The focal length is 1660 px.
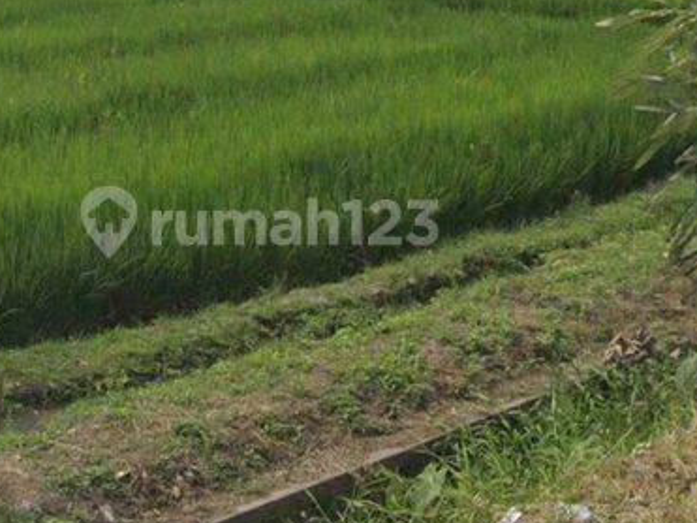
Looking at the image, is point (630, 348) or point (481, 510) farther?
point (630, 348)

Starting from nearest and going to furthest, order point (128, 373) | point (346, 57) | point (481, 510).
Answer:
point (481, 510) → point (128, 373) → point (346, 57)

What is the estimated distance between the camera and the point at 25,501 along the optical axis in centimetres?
340

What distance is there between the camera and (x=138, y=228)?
5.19 metres

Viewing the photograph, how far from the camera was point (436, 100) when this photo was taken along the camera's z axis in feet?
23.6

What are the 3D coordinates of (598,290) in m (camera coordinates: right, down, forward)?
(0.74, 0.09, 4.94)

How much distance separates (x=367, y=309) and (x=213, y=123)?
79.2 inches

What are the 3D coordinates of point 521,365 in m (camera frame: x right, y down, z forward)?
(0.46, 0.28, 4.44)

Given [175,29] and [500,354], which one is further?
[175,29]

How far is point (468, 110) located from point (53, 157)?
1831 mm

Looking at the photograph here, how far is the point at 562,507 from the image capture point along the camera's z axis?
11.4 ft

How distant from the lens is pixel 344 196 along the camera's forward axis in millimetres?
5793

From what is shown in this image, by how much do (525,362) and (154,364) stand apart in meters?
1.00

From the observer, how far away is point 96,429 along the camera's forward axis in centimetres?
379

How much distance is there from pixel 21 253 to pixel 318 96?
2737 millimetres

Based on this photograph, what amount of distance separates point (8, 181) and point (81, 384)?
1418 millimetres

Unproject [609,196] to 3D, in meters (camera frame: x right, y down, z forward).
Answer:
(1.05, -0.26, 6.77)

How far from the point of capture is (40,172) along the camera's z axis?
573 centimetres

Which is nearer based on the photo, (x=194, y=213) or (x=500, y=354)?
(x=500, y=354)

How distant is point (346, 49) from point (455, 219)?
2.99m

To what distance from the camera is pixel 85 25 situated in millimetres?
9968

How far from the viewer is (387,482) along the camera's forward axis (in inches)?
150

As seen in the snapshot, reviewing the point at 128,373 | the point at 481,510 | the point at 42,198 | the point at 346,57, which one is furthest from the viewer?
the point at 346,57
